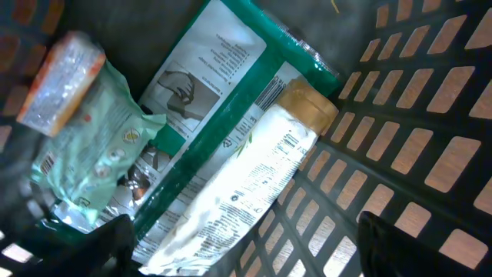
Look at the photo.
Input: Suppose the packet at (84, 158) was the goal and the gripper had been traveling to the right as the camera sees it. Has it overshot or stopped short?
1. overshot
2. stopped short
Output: 1
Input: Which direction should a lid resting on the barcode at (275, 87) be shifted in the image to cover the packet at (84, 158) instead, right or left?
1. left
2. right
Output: 1
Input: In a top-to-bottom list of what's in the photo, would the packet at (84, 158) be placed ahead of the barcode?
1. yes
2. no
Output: 2
